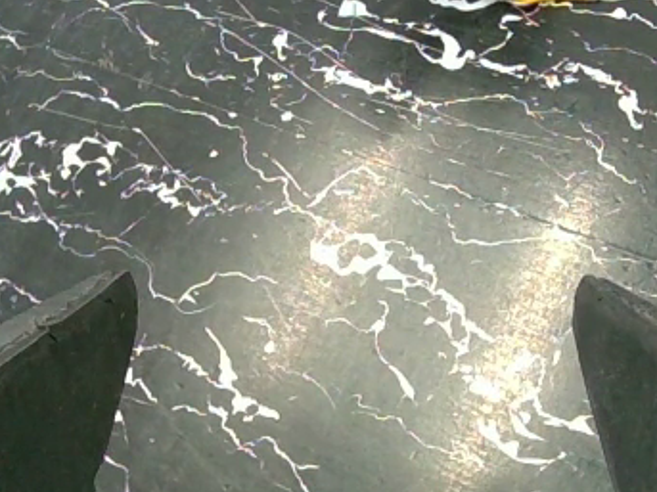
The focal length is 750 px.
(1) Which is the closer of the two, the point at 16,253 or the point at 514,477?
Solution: The point at 514,477 is closest.
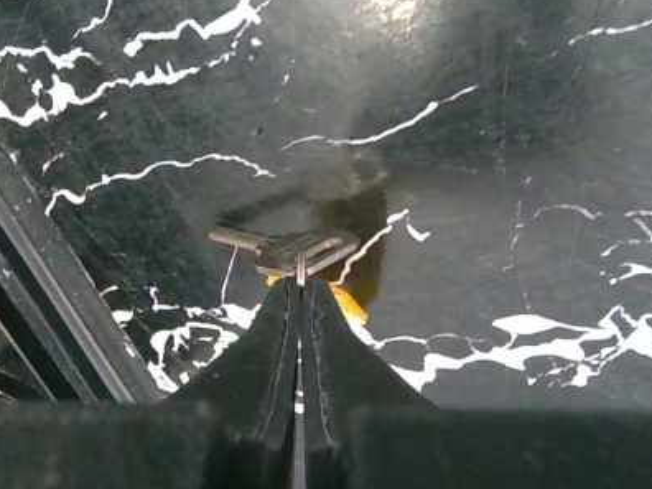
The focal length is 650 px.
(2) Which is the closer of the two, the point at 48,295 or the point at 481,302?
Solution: The point at 481,302 is closest.
